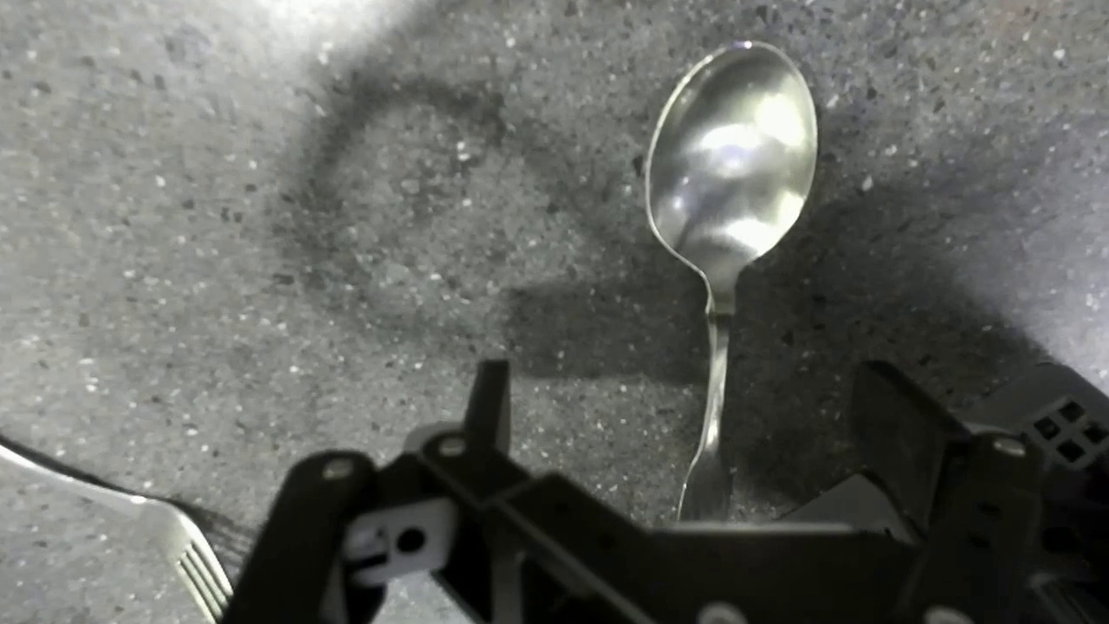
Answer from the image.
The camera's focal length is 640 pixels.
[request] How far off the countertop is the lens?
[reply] The camera is at 15.6cm.
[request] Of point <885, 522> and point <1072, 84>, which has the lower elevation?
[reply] Point <1072, 84> is lower.
